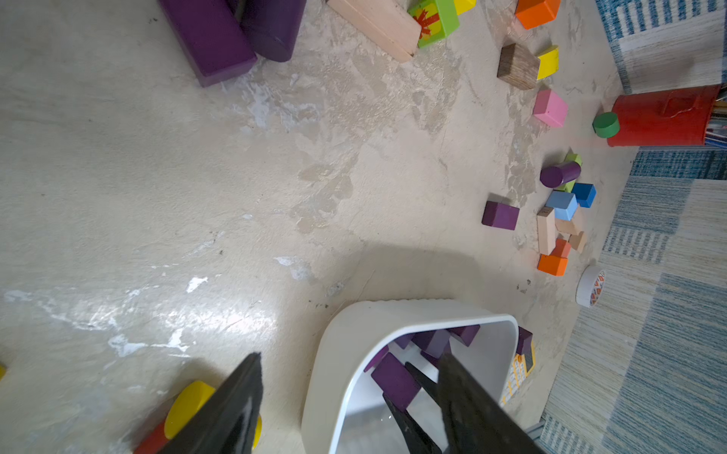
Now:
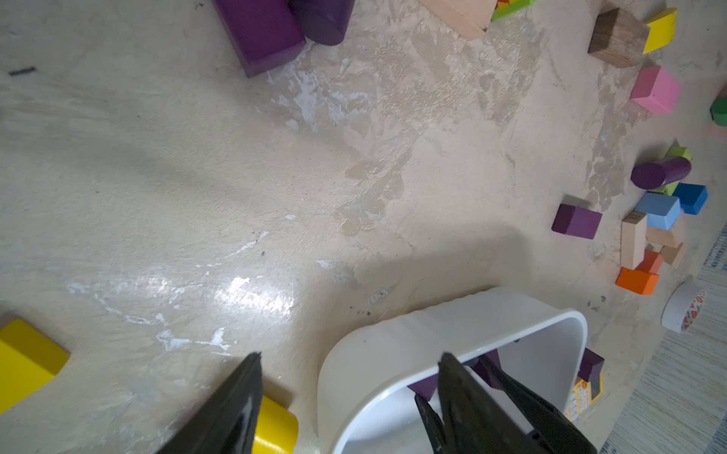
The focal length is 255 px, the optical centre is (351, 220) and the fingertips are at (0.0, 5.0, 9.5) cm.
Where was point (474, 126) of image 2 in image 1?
[410, 135]
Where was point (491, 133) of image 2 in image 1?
[425, 141]
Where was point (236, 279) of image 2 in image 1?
[194, 278]
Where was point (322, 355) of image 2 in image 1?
[283, 350]
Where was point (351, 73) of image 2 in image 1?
[300, 86]
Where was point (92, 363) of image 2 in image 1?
[33, 376]
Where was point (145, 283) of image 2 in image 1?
[95, 287]
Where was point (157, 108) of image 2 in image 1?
[110, 112]
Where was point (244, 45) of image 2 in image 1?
[198, 58]
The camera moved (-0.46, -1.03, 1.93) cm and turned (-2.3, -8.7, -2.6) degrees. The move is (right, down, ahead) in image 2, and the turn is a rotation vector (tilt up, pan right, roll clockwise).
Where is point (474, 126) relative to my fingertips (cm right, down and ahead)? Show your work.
Same point in image 1: (410, 135)
Lens distortion: small
With the camera's turn undone = (410, 135) rotated by (2.3, 8.7, 2.6) degrees = (458, 123)
Shift in x = 458 − 474 = -16 px
Pixels from centre = 458 − 351 = 107 px
Depth = (focal length × move right − pixels from centre × move ahead) / shift = (255 × (-0.46) − 107 × 1.93) / (-16) = (-117.3 − 206.51) / (-16) = -323.81 / (-16) = 20.2 cm
Right of the camera ≈ 9.8 cm
Down from the camera ≈ -7.0 cm
From the fingertips = (right, down, depth) − fingertips = (9.8, -7.0, 20.2) − (0.0, 5.0, 9.5) = (9.8, -12.0, 10.7) cm
Is that point where the fingertips would close? no
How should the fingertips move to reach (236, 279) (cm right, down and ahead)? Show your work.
Same point in image 1: (194, 278)
Lens distortion: small
With the camera's turn undone = (194, 278) rotated by (2.3, 8.7, 2.6) degrees = (242, 258)
Shift in y = 258 − 279 = -21 px
Pixels from centre = 258 − 220 = 38 px
Depth = (focal length × move down − pixels from centre × move ahead) / shift = (255 × (-1.03) − 38 × 1.93) / (-21) = (-262.65 − 73.34) / (-21) = -335.99 / (-21) = 16.0 cm
Right of the camera ≈ -7.2 cm
Down from the camera ≈ 3.5 cm
From the fingertips = (right, down, depth) − fingertips = (-7.2, 3.5, 16.0) − (0.0, 5.0, 9.5) = (-7.2, -1.5, 6.5) cm
Is that point where the fingertips would close? no
